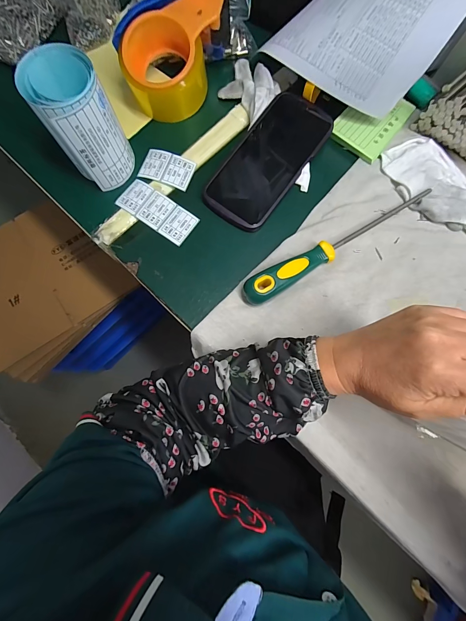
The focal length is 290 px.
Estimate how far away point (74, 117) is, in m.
0.268
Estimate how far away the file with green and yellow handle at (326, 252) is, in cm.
31.6
